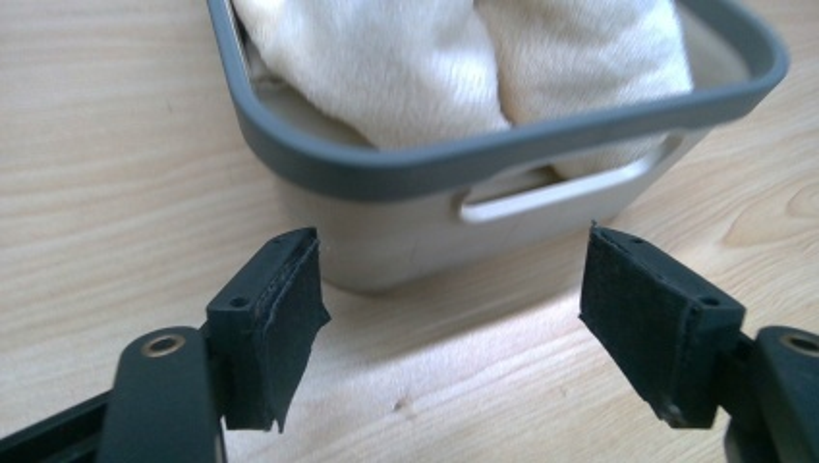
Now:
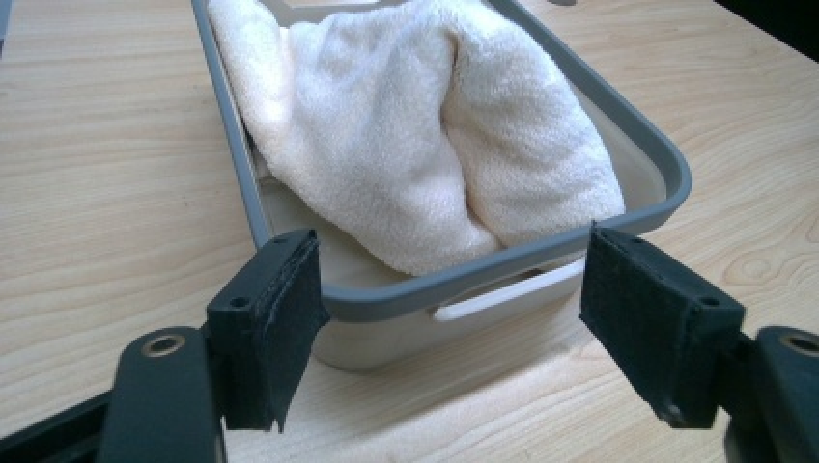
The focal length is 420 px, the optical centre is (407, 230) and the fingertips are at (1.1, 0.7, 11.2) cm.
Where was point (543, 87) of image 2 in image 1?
out of view
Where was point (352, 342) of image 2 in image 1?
[357, 244]
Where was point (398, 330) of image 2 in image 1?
[415, 232]
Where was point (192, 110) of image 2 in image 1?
[178, 10]
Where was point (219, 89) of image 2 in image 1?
out of view
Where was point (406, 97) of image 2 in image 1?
out of view
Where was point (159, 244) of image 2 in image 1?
[138, 150]
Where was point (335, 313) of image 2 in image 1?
[337, 190]
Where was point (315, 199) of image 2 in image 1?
[316, 85]
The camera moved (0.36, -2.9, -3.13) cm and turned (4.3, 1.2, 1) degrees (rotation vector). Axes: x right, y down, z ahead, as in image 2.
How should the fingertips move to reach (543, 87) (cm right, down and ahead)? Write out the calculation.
Match in image 1: out of view, so can't triangulate
Estimated depth ≈ 16.7 cm
Right of the camera = (x − centre x) × depth ÷ focal length = (543 − 407) × 16.7 ÷ 420 = 5.4 cm
Down from the camera = (y − centre y) × depth ÷ focal length = (87 − 230) × 16.7 ÷ 420 = -5.7 cm
Offset = (right, down, depth) − fingertips = (5.4, -5.7, 16.7) − (1.1, 0.7, 11.2) = (4.3, -6.4, 5.5) cm
Between the fingers? no
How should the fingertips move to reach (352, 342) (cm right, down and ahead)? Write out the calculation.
Match in image 1: (357, 244)
Lens distortion: small
Corrected for the turn = (357, 244) rotated by (-4.3, -1.2, -1) degrees = (348, 277)
Shift in y = 277 − 342 = -65 px
Pixels from centre = 277 − 230 = 47 px
Depth = (focal length × move down − pixels from centre × move ahead) ÷ shift = (420 × (-2.9) − 47 × (-3.13)) ÷ (-65) = (-1218 − (-147.11)) ÷ (-65) = -1070.89 ÷ (-65) = 16.5 cm
Right of the camera = (x − centre x) × depth ÷ focal length = (352 − 407) × 16.5 ÷ 420 = -2.2 cm
Down from the camera = (y − centre y) × depth ÷ focal length = (342 − 230) × 16.5 ÷ 420 = 4.4 cm
Offset = (right, down, depth) − fingertips = (-2.2, 4.4, 16.5) − (1.1, 0.7, 11.2) = (-3.3, 3.7, 5.3) cm
Between the fingers? no
